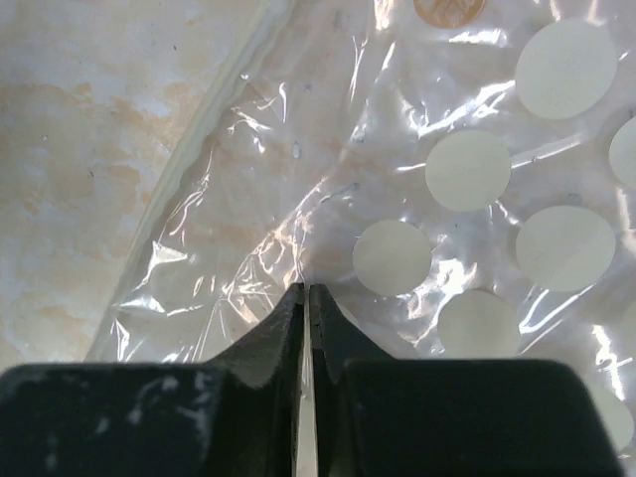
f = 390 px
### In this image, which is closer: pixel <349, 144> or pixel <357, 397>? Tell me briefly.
Closer: pixel <357, 397>

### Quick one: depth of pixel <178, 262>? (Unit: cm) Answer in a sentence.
It's roughly 15.6 centimetres from the lens.

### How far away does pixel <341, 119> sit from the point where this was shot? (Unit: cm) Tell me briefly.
Around 14.1 centimetres.

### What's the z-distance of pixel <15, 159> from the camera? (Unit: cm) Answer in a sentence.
I'd estimate 15.7 centimetres.

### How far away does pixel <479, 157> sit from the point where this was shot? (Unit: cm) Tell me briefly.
Somewhere near 13.8 centimetres.

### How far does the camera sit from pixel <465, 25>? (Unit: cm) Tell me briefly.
Maybe 13.2 centimetres.

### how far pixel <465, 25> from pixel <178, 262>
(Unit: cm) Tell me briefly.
approx 13.7 centimetres

